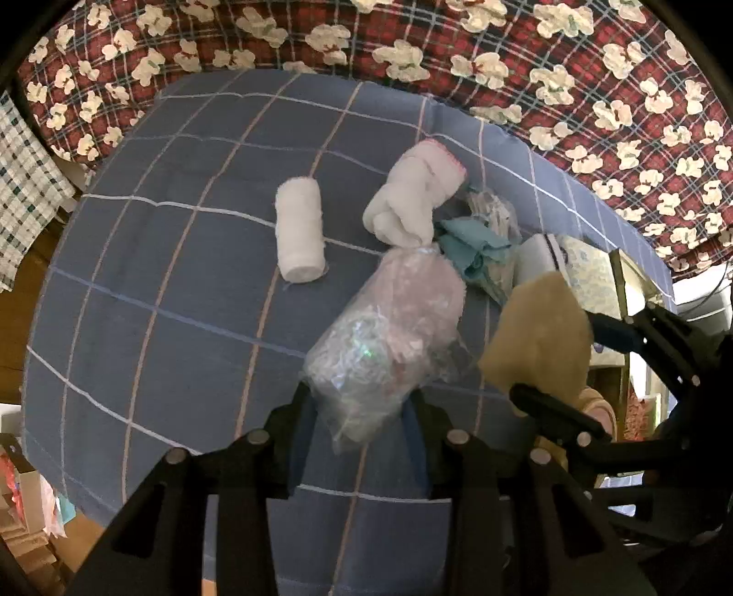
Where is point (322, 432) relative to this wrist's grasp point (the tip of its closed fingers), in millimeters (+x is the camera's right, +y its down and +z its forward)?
(-25, 48, 50)

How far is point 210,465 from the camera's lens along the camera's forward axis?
6.8 centimetres

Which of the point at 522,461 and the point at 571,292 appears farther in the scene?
the point at 571,292

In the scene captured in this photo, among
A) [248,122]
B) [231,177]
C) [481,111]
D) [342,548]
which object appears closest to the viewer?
[342,548]

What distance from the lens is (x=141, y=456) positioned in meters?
0.144

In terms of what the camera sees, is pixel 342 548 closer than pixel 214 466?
No

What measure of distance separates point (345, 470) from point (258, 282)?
0.497ft

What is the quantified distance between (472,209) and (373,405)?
0.216 meters

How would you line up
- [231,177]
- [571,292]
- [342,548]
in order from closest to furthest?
1. [571,292]
2. [342,548]
3. [231,177]

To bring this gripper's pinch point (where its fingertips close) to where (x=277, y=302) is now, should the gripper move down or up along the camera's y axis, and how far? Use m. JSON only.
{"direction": "up", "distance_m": 0.043}

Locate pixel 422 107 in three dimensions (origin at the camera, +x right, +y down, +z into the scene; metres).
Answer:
(0.086, -0.274, 0.293)

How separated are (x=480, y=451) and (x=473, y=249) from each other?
15.5 cm

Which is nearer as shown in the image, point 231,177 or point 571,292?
point 571,292

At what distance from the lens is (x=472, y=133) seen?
0.297 metres

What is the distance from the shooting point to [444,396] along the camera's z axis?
0.203m

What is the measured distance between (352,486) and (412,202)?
20.8 centimetres

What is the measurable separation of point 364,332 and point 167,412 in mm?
168

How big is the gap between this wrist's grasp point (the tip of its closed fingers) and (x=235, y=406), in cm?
10.1

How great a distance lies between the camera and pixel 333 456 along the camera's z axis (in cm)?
17.7

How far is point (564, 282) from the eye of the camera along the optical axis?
4.76 inches

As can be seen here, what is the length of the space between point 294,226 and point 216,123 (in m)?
0.199

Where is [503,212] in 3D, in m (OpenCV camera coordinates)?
(0.137, -0.096, 0.227)

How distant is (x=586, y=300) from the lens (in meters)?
0.193

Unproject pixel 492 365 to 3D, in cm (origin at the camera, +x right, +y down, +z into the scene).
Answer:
(6.5, 2.5, 12.3)

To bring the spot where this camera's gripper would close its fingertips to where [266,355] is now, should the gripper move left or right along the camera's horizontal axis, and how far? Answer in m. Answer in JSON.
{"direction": "left", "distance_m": 0.064}

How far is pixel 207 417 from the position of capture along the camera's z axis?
0.168 metres

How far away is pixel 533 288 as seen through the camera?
12.5 centimetres
